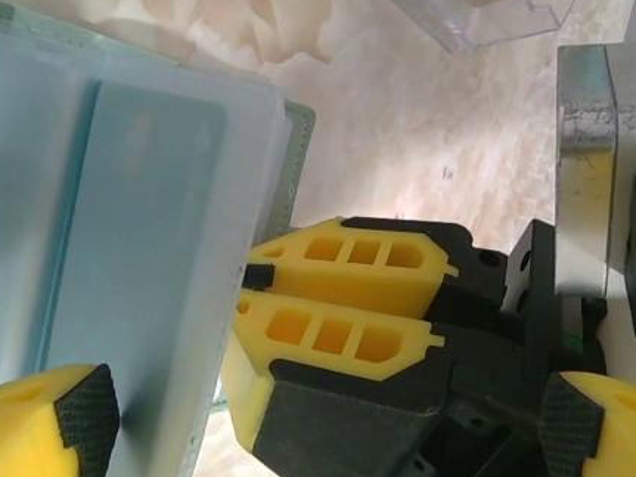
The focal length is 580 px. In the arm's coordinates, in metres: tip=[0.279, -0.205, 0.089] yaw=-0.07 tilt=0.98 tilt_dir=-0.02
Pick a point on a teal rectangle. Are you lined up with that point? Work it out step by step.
Teal rectangle: pixel (151, 226)
Where the gripper would land, going straight down: (81, 271)
Offset right in the image ~ -0.003 m
Offset up in the image ~ 0.022 m
Image right, in the arm's axes = (cos(yaw), sin(yaw)) = (cos(-0.07), sin(-0.07)) = (0.998, -0.070)
Image up, in the arm's axes = (-sin(yaw), cos(yaw)) = (0.070, 0.998)
Move = offset right * image right + offset up * image up = -0.003 * (0.998, -0.070) + 0.022 * (0.070, 0.998) = (-0.001, 0.022) m
Goal = tip + move = (0.279, -0.205) + (-0.001, 0.022) = (0.278, -0.183) m
Length of the move = sqrt((-0.001)**2 + 0.022**2) = 0.022 m
Lined up (within 0.02 m)? 0.022 >= 0.02, so no
